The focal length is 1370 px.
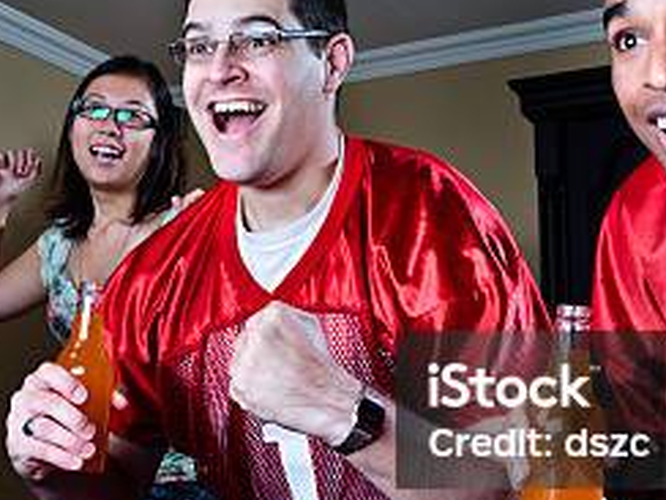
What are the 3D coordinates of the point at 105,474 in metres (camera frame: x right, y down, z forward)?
(-0.27, 0.26, 1.61)

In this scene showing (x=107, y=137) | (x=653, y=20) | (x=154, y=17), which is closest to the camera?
(x=653, y=20)

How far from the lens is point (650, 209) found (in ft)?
5.00

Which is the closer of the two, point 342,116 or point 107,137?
point 107,137

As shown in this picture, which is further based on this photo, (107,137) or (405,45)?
(405,45)

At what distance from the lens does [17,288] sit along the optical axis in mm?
2978

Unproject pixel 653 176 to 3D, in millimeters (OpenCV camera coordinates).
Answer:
(353, -82, 1536)

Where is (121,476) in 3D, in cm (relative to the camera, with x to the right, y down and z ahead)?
(-25, 27, 163)

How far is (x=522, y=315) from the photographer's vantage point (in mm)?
1582

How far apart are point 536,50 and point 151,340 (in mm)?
2096

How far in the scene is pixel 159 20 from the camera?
336 cm

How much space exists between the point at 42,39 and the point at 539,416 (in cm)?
228

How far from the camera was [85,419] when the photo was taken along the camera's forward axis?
1.42 metres

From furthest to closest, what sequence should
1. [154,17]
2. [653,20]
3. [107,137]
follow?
[154,17], [107,137], [653,20]

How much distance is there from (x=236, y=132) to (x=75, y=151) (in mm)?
1152

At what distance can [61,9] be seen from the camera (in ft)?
10.9

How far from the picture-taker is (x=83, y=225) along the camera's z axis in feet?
9.12

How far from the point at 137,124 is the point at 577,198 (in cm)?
106

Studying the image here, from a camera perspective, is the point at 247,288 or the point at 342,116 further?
the point at 342,116

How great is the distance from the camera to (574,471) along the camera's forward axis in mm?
1390

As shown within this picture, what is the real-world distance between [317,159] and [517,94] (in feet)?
6.07

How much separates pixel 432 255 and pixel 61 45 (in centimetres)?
210

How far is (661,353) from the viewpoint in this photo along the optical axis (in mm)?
1490
